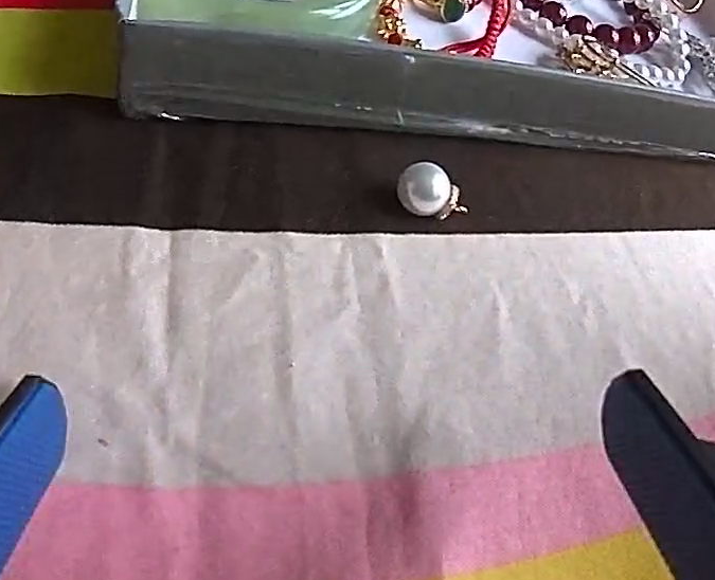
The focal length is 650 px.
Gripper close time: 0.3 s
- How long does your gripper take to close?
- 0.3 seconds
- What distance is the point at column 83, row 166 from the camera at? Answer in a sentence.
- The depth of the point at column 83, row 166 is 15.1 cm.
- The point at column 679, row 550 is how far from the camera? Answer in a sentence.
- The camera sees the point at column 679, row 550 at a depth of 8.3 cm.
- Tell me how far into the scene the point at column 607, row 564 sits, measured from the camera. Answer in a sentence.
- The camera sees the point at column 607, row 564 at a depth of 12.8 cm.
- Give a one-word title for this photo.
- Jewelry
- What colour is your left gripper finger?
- Blue
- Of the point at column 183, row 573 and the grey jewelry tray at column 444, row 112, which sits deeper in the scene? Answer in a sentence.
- Between the grey jewelry tray at column 444, row 112 and the point at column 183, row 573, the one that lies farther from the camera is the grey jewelry tray at column 444, row 112.
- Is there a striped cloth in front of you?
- Yes, a cloth with coloured stripes is spread out in front of you.
